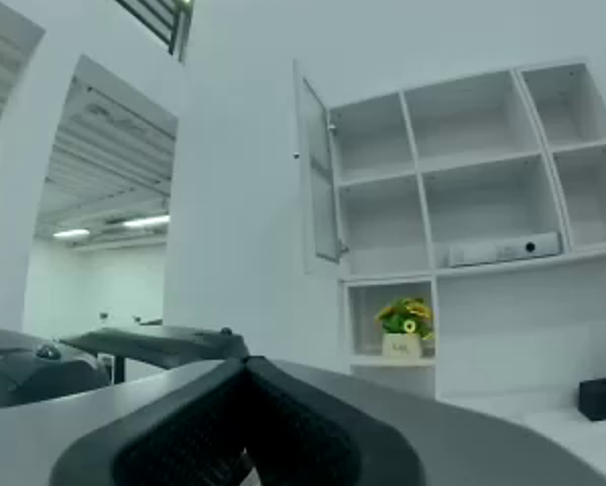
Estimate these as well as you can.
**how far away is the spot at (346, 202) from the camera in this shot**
approximately 1195 mm

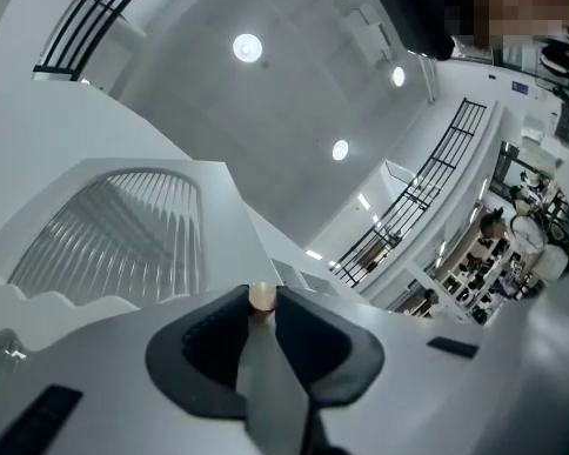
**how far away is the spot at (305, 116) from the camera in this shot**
approximately 4228 mm

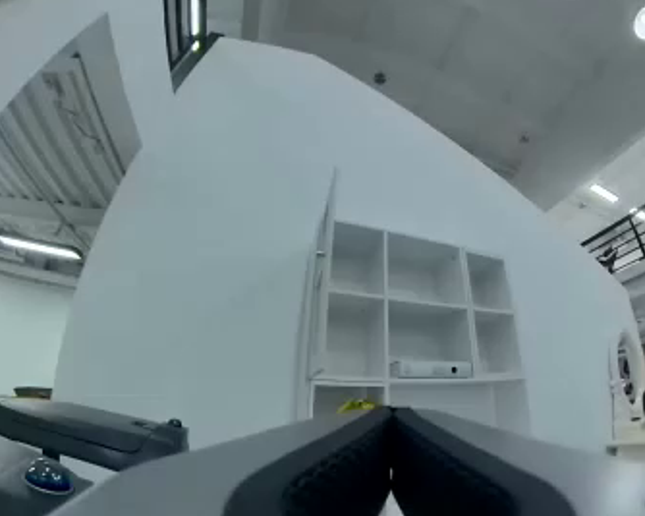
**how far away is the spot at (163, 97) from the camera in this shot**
approximately 1574 mm

